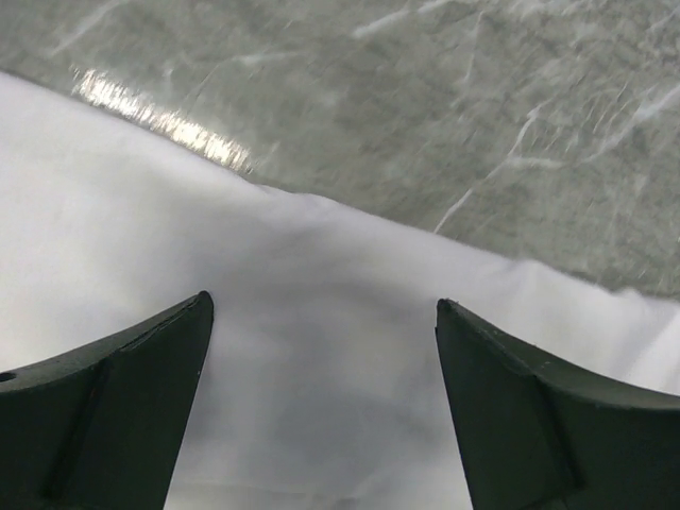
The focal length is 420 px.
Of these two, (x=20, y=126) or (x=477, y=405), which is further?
(x=20, y=126)

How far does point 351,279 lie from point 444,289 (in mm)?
44

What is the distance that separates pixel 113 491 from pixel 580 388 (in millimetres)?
96

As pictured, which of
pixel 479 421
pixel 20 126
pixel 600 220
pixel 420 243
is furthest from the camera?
pixel 600 220

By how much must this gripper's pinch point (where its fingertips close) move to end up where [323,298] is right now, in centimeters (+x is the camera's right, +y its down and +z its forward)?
(0.0, -0.1, 2.5)

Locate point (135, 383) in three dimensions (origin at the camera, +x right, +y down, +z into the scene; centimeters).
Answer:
(-4.7, 2.9, 9.6)

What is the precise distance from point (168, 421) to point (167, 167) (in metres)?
0.084

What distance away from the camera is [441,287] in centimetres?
18.6

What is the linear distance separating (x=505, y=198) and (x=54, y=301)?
0.588 ft

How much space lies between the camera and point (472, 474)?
109 millimetres

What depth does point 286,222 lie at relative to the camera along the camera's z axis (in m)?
0.159

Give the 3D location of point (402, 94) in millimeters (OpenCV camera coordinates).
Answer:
(25, -65, 164)

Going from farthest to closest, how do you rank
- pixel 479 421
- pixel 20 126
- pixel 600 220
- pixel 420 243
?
pixel 600 220
pixel 420 243
pixel 20 126
pixel 479 421

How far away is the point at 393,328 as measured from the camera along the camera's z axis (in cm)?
18.5

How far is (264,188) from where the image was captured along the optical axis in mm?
154

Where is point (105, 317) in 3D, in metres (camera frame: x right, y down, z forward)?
(-0.081, 0.021, 0.144)

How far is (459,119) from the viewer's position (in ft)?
0.565

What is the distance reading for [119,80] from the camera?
0.138 meters

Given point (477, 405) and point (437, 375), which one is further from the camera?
point (437, 375)

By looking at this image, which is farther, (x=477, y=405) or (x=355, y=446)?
(x=355, y=446)

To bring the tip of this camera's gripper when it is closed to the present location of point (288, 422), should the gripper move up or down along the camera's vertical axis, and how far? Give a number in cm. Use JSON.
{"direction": "down", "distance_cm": 5.3}

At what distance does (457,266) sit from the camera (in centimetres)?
18.2

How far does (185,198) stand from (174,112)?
0.097 ft

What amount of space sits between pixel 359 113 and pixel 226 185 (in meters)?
0.058

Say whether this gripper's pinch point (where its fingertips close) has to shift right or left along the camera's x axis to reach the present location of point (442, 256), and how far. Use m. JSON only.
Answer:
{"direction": "right", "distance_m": 0.051}

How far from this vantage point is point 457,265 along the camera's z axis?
0.597ft

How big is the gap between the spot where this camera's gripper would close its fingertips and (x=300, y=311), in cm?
2.6
